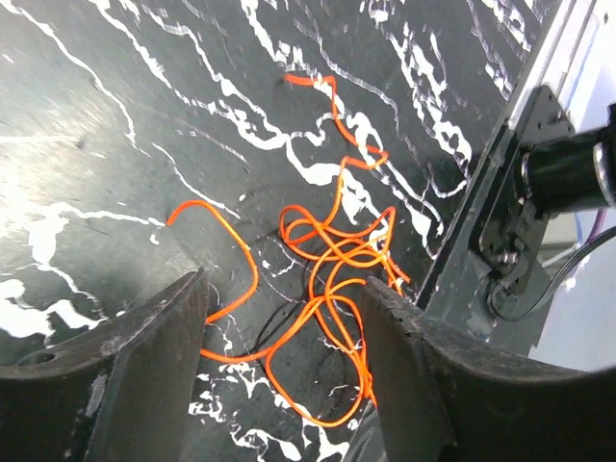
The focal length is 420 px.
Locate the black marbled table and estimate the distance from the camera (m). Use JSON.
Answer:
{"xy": [31, 115], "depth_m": 0.162}

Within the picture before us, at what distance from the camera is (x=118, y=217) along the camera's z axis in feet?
0.580

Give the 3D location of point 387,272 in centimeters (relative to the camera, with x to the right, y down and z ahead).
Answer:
(4.9, 2.6, 26.2)

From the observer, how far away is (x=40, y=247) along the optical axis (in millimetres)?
158

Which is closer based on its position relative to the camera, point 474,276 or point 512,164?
point 474,276

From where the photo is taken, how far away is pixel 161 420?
105mm

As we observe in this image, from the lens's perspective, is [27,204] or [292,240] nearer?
[27,204]

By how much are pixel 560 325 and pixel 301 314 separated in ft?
0.921

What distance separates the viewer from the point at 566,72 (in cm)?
44.0

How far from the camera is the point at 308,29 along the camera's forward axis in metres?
0.250

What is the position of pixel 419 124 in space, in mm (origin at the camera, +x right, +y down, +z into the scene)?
(78, -75, 298)

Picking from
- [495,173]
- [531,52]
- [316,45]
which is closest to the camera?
[316,45]

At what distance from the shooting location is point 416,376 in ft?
0.313

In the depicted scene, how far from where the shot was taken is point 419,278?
281 millimetres

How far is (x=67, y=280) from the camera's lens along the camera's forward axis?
0.534 ft

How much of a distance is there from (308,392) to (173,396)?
0.118 m

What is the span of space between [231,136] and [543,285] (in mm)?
302

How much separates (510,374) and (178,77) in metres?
0.191
